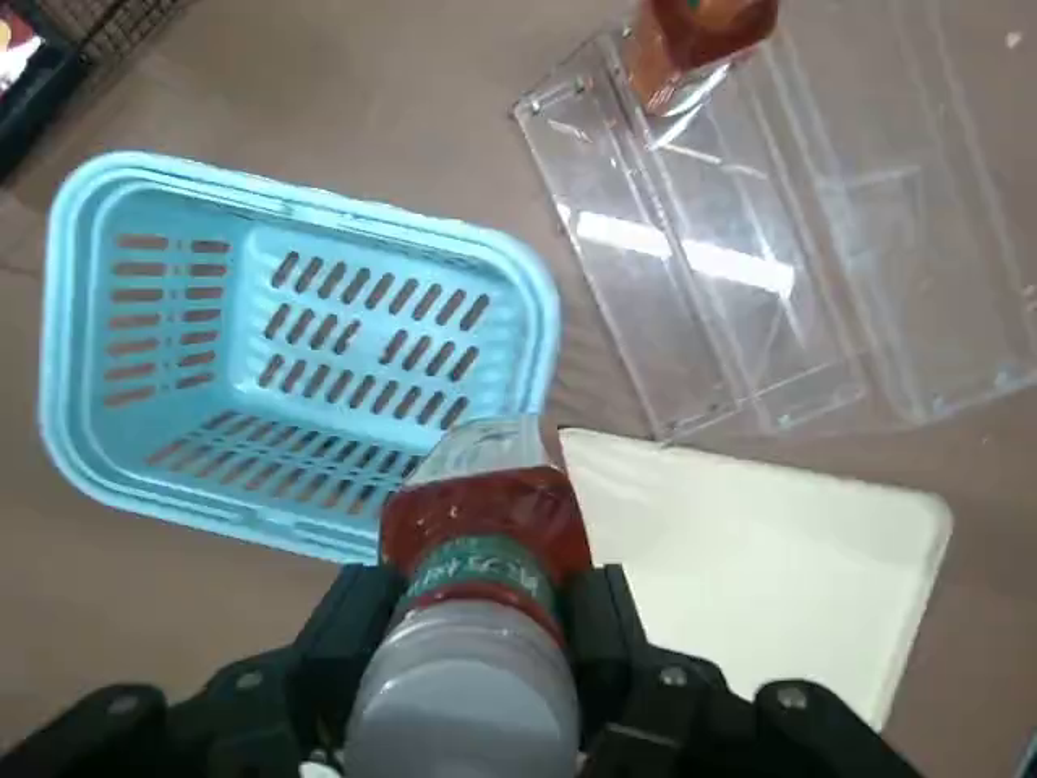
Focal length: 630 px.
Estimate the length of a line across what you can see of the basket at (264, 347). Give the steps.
True span: about 23.2 cm
Edge pixels: (247, 539), (325, 191)
Apparent span = sqrt((325 - 247)^2 + (539 - 191)^2) = 357 px
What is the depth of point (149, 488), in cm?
43.0
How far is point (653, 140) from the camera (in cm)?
51.8
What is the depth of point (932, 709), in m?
0.60
